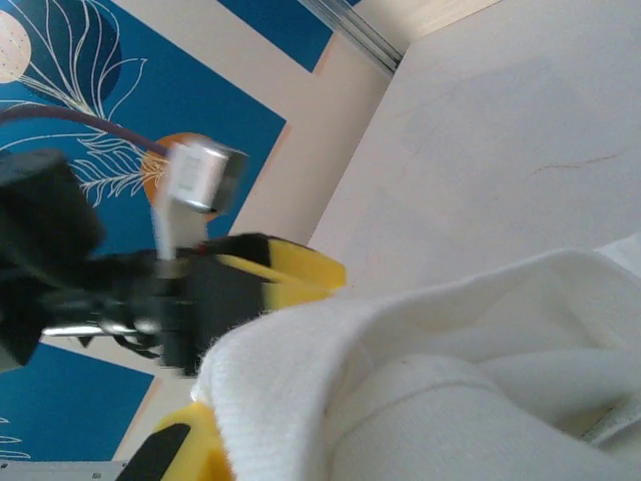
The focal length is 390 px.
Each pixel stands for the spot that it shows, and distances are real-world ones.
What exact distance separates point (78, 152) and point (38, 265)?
46.8 centimetres

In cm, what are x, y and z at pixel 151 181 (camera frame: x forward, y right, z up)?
(66.2, -28.2, 9.9)

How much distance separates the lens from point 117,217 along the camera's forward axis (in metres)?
0.646

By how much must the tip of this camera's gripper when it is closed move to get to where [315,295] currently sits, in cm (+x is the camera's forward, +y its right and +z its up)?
(10.2, -0.3, 0.7)

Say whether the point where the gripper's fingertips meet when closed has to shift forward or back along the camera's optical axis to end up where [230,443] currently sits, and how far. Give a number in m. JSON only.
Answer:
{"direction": "back", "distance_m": 0.034}

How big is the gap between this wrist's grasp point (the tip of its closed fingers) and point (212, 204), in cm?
16.4

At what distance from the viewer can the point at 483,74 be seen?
53.7 cm

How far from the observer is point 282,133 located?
0.756 meters

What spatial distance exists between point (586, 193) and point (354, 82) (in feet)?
1.857

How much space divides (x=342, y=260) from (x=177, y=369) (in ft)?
1.418

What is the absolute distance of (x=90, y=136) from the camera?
0.614 m

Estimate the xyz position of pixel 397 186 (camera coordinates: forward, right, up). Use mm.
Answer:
(588, 117, 80)

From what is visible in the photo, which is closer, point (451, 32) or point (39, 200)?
point (39, 200)

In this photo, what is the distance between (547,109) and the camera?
42.0 cm

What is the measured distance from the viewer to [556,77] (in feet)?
1.410

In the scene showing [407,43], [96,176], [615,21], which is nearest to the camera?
[615,21]

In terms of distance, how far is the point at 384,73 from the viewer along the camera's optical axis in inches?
32.69

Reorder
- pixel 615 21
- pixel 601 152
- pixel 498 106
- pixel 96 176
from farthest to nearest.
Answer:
1. pixel 96 176
2. pixel 498 106
3. pixel 615 21
4. pixel 601 152

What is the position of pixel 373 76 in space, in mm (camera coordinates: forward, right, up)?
(823, 114, 344)

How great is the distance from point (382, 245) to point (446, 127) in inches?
7.41

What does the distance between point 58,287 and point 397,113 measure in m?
0.592

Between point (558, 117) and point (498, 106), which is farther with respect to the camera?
point (498, 106)

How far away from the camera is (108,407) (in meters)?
0.681

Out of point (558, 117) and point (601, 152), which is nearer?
point (601, 152)

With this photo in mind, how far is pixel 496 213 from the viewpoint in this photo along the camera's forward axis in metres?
0.415

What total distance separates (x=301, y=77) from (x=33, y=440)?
78.3cm

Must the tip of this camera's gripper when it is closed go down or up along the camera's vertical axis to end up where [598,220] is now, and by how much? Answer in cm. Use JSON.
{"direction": "up", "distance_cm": 5.0}
